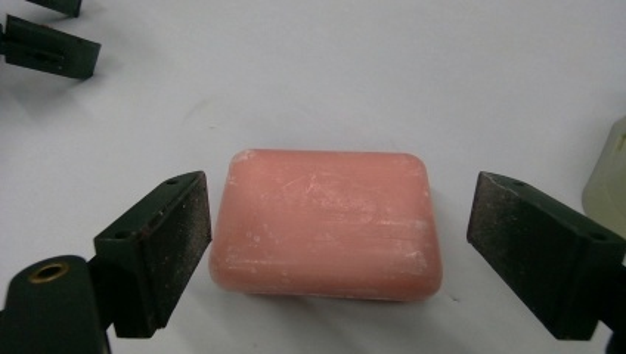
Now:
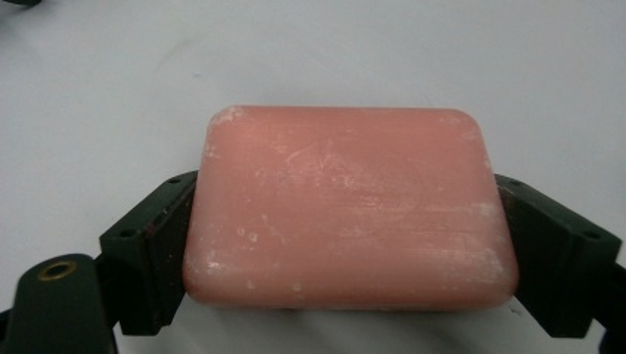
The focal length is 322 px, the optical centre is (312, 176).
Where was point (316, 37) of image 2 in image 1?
[304, 95]
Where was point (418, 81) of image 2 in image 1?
[384, 127]
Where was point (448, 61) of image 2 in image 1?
[407, 111]
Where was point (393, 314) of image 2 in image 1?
[362, 305]
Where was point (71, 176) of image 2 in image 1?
[117, 207]
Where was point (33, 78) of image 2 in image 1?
[87, 134]
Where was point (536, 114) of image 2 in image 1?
[476, 150]
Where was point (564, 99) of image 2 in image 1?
[498, 138]
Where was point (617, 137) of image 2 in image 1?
[537, 166]
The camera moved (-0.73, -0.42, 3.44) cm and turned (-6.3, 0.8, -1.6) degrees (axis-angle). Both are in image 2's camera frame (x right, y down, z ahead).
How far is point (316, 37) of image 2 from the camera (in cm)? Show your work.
Match in image 1: (304, 95)
Lens distortion: small
Corrected for the turn = (304, 95) rotated by (6.3, -0.8, 1.6) degrees = (302, 56)
Shift in y = 56 − 37 = 19 px
Pixels from centre = 56 − 176 = -120 px
Depth = (focal length × move down − pixels from centre × move ahead) ÷ shift = (322 × (-0.42) − (-120) × 3.44) ÷ 19 = (-135.24 − (-412.8)) ÷ 19 = 277.56 ÷ 19 = 14.6 cm
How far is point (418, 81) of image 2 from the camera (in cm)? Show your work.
Match in image 1: (384, 127)
Lens distortion: small
Corrected for the turn = (384, 127) rotated by (6.3, -0.8, 1.6) degrees = (383, 92)
Shift in x = 383 − 418 = -35 px
Pixels from centre = 383 − 312 = 71 px
Depth = (focal length × move right − pixels from centre × move ahead) ÷ shift = (322 × (-0.73) − 71 × 3.44) ÷ (-35) = (-235.06 − 244.24) ÷ (-35) = -479.3 ÷ (-35) = 13.7 cm
